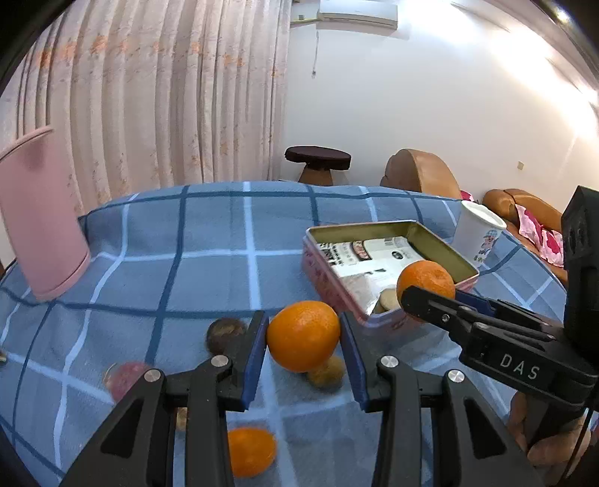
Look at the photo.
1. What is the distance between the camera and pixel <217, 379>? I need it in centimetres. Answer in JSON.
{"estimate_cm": 6.8}
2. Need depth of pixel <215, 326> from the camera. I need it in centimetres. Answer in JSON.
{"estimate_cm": 18.1}
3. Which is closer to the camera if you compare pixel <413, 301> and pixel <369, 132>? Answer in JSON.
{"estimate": "pixel <413, 301>"}
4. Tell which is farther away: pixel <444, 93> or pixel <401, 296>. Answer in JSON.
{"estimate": "pixel <444, 93>"}
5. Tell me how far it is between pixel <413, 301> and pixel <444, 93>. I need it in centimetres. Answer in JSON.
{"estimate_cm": 265.8}
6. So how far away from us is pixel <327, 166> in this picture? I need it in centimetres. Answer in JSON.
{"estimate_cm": 195.5}
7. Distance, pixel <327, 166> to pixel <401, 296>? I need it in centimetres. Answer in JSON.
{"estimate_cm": 201.0}
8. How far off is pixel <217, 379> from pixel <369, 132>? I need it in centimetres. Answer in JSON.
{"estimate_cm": 258.2}
